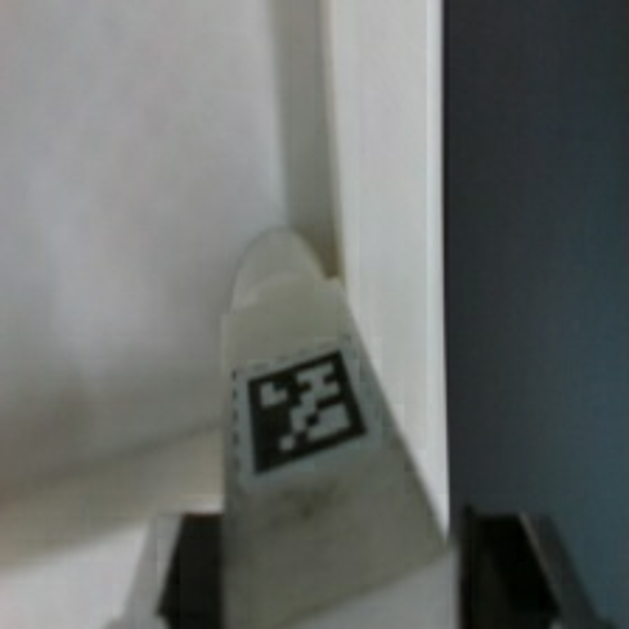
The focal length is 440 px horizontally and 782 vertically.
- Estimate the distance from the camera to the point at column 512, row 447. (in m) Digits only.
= 0.173
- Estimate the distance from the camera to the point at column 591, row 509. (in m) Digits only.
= 0.182
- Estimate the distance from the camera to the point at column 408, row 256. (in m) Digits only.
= 0.122
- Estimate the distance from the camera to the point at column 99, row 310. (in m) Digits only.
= 0.146
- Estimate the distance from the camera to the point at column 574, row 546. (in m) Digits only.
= 0.185
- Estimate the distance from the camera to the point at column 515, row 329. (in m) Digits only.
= 0.162
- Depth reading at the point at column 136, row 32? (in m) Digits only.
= 0.130
